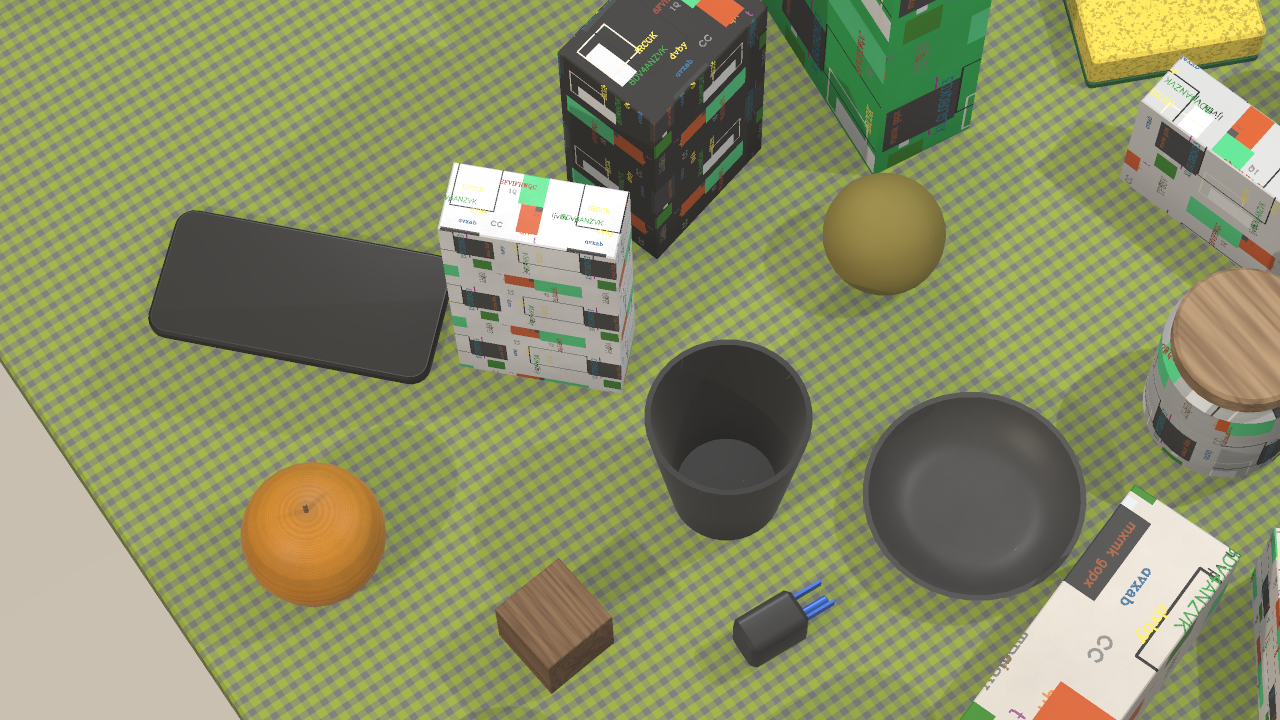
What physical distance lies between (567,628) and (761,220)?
27.6cm

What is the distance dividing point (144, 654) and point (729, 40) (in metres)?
0.950

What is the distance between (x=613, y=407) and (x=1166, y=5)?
1.266ft

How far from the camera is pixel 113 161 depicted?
1.791 m

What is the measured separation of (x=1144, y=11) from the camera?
70.23 inches

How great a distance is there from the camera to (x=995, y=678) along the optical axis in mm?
1569

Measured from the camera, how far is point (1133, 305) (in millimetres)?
1748

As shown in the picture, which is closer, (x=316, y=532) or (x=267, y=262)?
(x=316, y=532)

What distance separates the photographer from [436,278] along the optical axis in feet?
5.745

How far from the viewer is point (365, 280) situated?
5.745 feet

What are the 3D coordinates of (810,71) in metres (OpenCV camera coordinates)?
(0.096, -0.163, 1.799)

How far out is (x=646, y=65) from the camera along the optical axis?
5.340ft

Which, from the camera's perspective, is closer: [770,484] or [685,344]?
[770,484]

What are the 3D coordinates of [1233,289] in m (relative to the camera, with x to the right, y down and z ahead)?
(0.305, -0.036, 1.639)

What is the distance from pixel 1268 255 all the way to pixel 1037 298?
12.6 cm

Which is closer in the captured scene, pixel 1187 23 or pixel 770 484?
pixel 770 484

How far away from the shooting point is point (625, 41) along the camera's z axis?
163.3cm
